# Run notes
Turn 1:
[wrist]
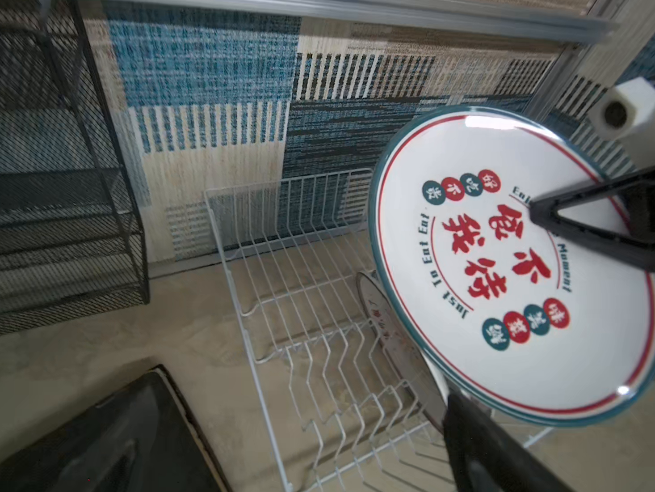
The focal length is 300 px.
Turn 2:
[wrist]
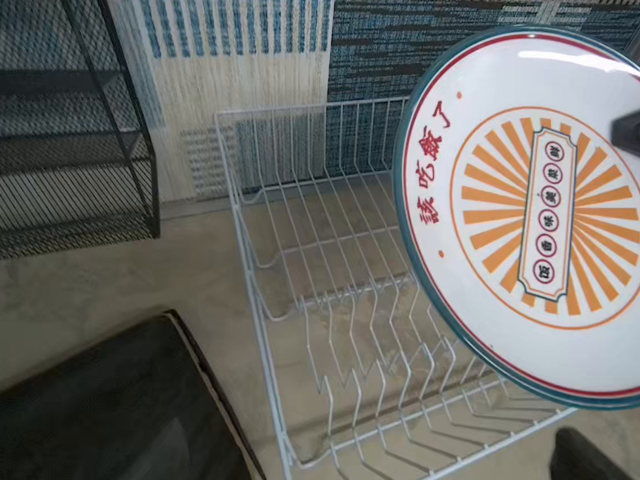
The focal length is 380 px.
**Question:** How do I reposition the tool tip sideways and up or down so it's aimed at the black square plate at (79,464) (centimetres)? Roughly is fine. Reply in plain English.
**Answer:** In its own frame, the gripper should go toward the black square plate at (79,464) by 23 centimeters to the left and 21 centimeters down.

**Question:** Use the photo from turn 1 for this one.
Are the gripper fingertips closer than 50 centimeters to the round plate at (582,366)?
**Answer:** yep

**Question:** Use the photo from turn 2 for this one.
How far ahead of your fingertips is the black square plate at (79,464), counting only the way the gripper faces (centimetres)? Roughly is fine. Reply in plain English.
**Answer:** For the fingertips to be even with the black square plate at (79,464), the arm must advance 14 centimeters.

